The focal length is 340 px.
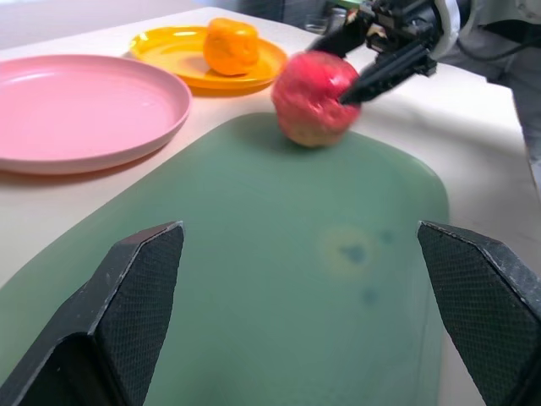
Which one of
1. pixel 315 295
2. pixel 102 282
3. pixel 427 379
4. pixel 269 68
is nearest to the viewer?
pixel 102 282

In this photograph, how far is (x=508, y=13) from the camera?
0.294m

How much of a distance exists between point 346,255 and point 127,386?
0.538 feet

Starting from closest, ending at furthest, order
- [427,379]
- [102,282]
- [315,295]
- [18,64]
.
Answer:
1. [102,282]
2. [427,379]
3. [315,295]
4. [18,64]

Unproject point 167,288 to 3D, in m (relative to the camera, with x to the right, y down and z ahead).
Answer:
(-0.027, 0.022, 0.087)

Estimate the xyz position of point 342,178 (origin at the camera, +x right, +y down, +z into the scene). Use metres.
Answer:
(0.059, -0.021, 0.272)

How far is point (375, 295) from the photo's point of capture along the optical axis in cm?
18.8

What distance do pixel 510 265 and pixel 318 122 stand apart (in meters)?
0.214

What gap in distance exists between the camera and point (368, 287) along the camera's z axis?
19.2cm

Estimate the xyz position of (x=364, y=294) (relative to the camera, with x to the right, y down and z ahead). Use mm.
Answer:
(53, 51, 188)

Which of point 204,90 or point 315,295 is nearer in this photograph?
point 315,295

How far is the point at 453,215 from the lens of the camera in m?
0.256

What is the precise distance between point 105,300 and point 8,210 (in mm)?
197

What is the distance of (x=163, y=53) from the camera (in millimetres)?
425

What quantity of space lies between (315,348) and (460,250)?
102mm

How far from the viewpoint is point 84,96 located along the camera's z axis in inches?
12.36

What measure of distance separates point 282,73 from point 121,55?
24.3 cm

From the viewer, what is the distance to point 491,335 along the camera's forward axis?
0.226 ft

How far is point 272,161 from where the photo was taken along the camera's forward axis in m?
0.280

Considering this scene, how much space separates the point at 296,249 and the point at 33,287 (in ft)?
0.466

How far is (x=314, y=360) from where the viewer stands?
6.10 inches

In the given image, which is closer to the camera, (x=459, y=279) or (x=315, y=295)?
(x=459, y=279)

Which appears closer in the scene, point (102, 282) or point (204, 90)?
point (102, 282)
